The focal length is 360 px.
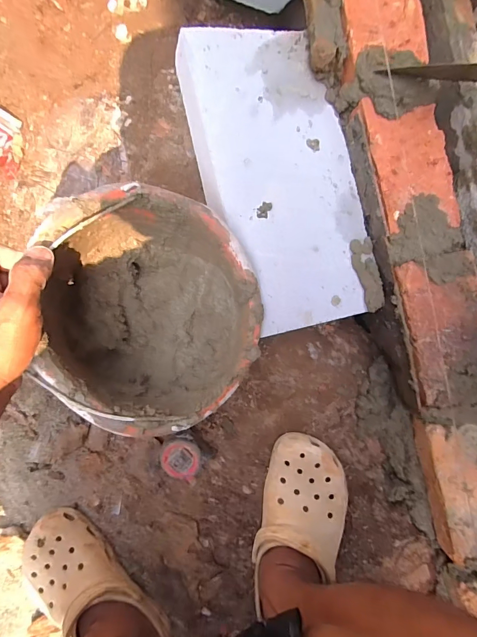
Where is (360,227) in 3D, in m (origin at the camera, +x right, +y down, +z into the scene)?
(0.171, -0.128, 0.498)

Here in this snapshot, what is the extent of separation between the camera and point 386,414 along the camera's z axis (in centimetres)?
54.4

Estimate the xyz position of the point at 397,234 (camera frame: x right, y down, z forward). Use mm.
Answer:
(206, -108, 463)

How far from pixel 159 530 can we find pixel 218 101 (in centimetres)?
60.4

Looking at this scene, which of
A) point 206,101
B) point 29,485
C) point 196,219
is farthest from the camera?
point 29,485

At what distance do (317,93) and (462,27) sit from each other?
7.38 inches

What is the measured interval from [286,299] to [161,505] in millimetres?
355

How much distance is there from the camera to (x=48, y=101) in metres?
0.568

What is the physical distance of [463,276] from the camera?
47.0 centimetres

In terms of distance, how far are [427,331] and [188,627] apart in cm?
53.6

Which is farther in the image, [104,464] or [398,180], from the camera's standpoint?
[104,464]

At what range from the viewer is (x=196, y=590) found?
50.8 centimetres

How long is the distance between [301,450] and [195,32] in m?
0.562

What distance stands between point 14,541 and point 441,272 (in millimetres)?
699

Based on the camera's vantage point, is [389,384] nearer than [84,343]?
No

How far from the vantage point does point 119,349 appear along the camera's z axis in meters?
0.469

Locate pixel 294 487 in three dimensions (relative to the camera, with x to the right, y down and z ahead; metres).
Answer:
(0.074, 0.223, 0.472)

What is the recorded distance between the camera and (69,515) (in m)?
0.514

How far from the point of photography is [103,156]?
0.559 metres

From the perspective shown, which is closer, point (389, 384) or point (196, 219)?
point (196, 219)

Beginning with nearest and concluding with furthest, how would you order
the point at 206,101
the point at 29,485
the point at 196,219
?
the point at 196,219 < the point at 206,101 < the point at 29,485

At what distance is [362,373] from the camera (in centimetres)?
56.6

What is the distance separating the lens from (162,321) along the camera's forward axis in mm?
477
